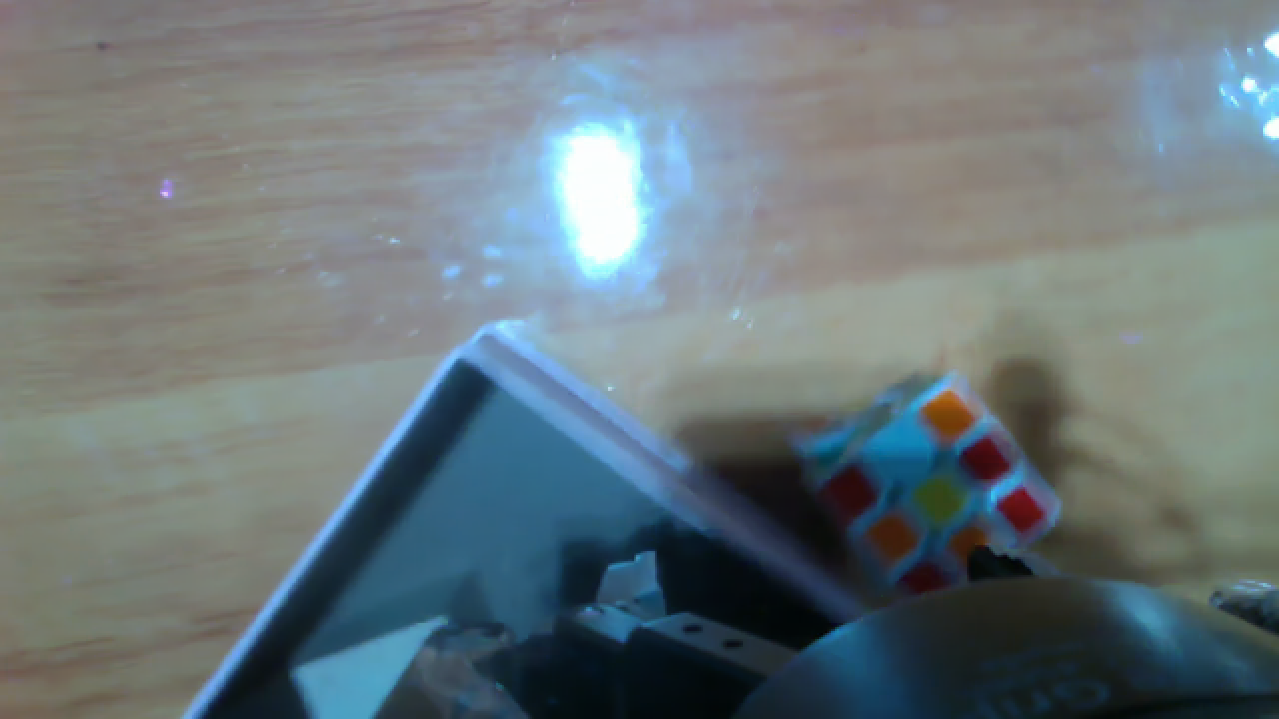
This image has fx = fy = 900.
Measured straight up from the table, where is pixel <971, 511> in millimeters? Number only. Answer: 57
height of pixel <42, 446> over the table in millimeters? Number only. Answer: 0
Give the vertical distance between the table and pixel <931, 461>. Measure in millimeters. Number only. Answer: 56
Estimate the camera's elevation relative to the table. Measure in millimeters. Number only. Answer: 327
